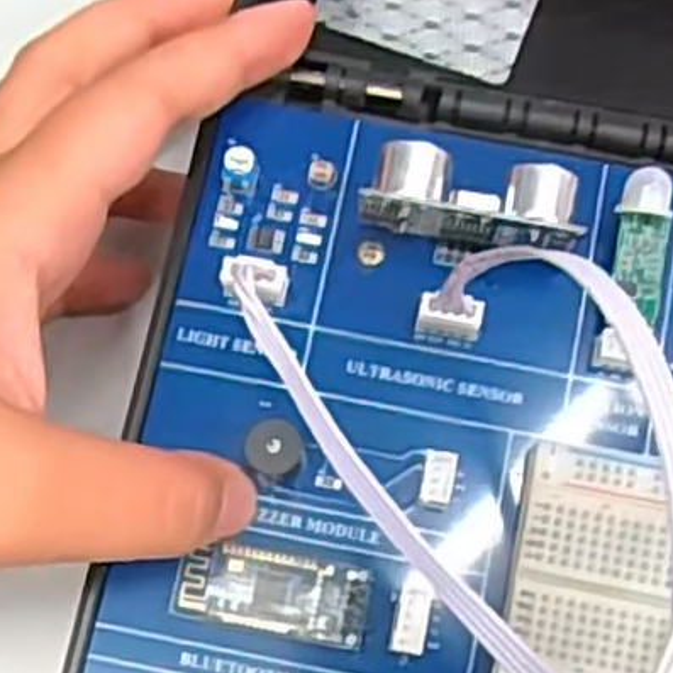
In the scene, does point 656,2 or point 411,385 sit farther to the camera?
point 656,2

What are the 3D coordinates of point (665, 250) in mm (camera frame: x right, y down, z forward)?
(68, -18, 237)

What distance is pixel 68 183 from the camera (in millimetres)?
209

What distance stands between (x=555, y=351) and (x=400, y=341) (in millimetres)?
32

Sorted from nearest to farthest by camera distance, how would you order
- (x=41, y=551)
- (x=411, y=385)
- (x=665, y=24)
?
(x=41, y=551), (x=411, y=385), (x=665, y=24)

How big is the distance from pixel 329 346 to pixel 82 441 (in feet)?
0.21

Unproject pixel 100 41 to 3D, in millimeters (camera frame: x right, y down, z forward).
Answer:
(-50, -62, 244)

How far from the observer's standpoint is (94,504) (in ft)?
0.61

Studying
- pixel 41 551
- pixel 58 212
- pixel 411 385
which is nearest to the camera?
pixel 41 551

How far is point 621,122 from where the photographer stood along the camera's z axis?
0.820 feet

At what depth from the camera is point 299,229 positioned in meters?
0.25

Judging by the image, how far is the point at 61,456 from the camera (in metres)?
0.19

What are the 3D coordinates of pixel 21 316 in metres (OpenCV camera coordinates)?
(-0.055, -0.003, 0.198)

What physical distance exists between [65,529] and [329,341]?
0.253 ft

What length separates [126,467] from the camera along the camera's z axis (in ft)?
0.64

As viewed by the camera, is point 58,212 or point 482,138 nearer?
point 58,212

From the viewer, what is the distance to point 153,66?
22.4 cm

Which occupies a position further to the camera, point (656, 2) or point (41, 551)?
point (656, 2)

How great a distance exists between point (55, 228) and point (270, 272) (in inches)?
1.84

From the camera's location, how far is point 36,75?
23.8cm

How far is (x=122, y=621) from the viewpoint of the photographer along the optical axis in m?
0.22

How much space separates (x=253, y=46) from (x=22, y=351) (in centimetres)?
8.4

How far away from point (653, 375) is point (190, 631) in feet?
0.36
